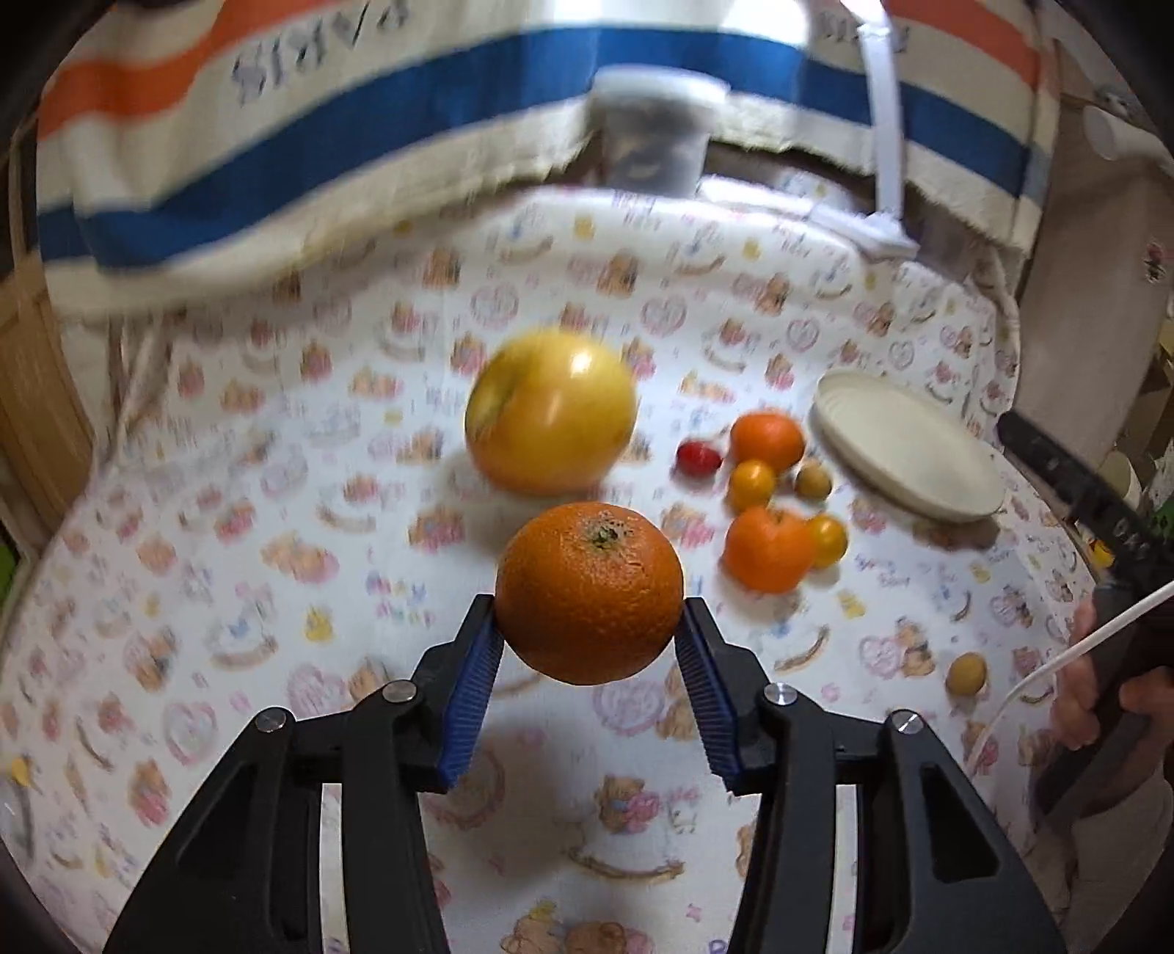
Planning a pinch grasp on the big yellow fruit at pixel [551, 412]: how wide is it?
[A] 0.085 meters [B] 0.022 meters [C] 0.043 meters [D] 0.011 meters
A
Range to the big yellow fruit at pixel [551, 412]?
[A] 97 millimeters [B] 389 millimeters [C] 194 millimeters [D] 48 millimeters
C
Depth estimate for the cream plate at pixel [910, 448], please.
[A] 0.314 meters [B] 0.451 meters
A
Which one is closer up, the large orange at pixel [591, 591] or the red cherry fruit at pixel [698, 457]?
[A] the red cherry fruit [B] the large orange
B
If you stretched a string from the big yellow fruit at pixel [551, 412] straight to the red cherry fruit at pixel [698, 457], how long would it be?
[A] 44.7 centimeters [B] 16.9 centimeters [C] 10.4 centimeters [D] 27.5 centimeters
C
